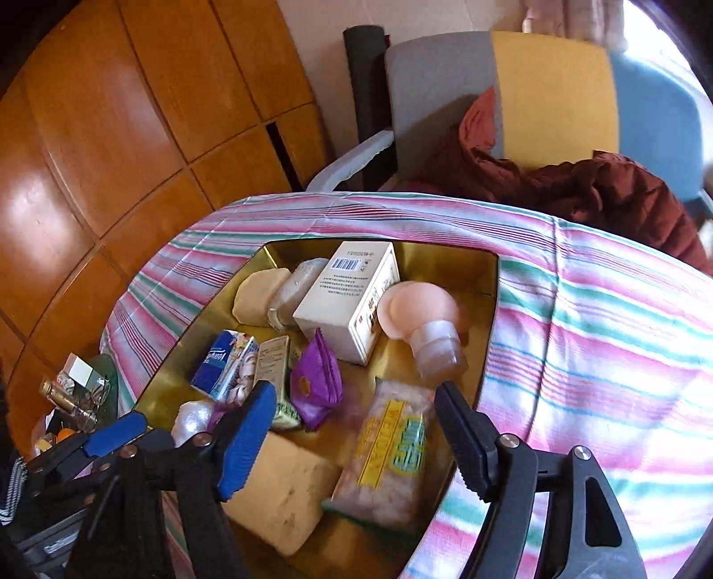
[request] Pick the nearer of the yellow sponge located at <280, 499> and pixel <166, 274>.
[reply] yellow sponge located at <280, 499>
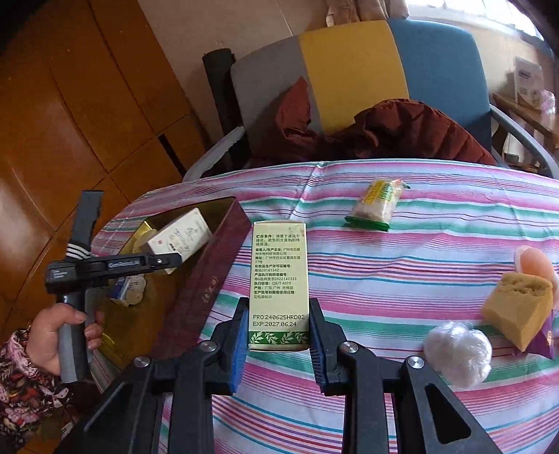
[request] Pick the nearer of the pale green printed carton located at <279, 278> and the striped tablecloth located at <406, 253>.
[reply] pale green printed carton
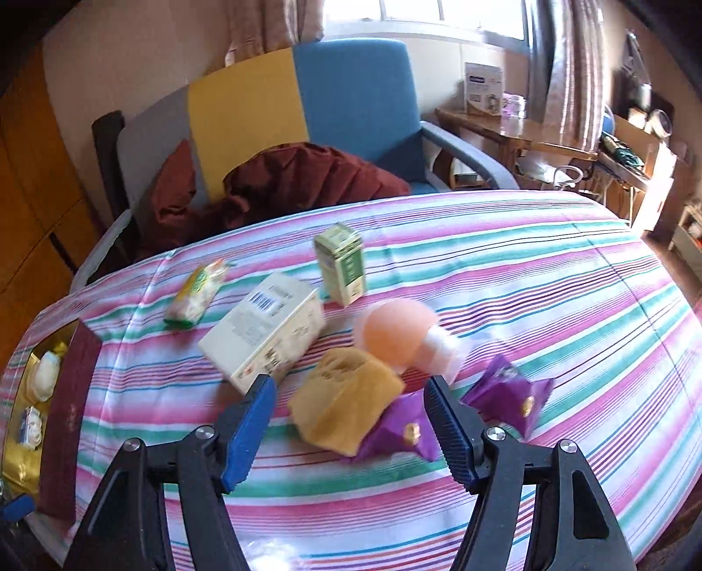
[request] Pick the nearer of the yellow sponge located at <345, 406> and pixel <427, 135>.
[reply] yellow sponge located at <345, 406>
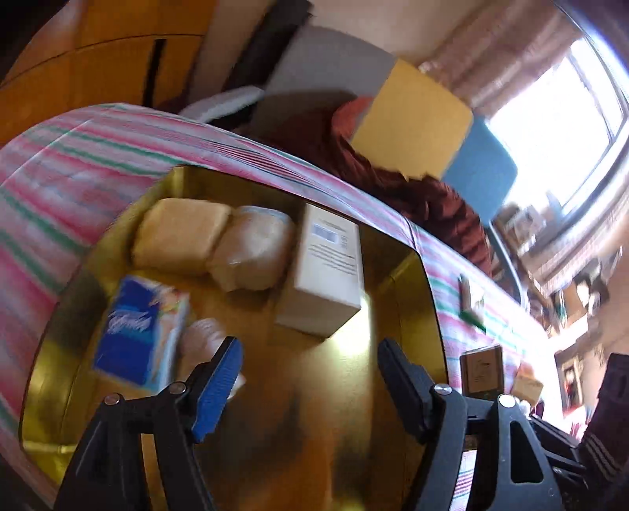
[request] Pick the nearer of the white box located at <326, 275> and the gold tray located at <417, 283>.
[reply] white box
